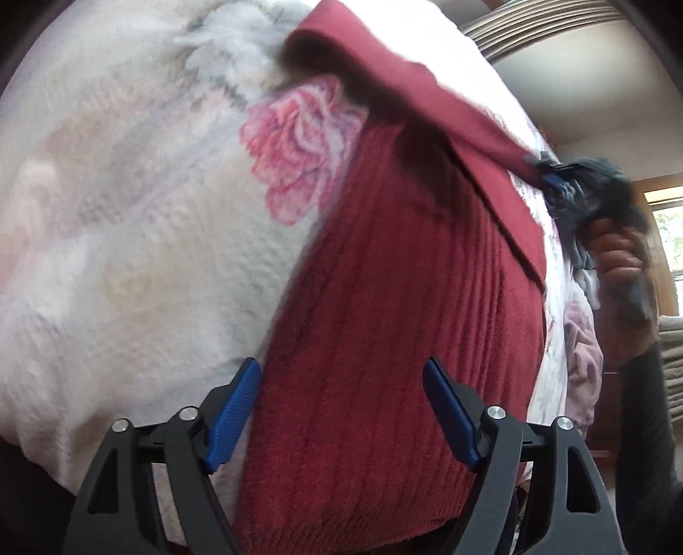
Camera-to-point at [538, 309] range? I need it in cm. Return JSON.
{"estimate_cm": 36.1}
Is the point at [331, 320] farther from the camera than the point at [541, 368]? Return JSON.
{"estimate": false}
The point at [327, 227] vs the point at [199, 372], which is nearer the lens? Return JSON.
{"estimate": "point at [199, 372]"}
